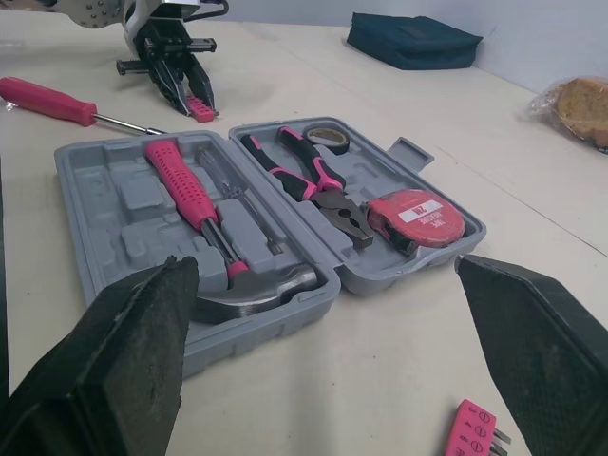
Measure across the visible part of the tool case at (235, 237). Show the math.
Physical size ≈ 24.3 cm
Endpoints: (79, 270), (443, 194)
Size in pixels = √((443 - 79)² + (270 - 194)²) = 372 px
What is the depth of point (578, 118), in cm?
51.4
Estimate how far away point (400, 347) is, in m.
0.196
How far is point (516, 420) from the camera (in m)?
0.074
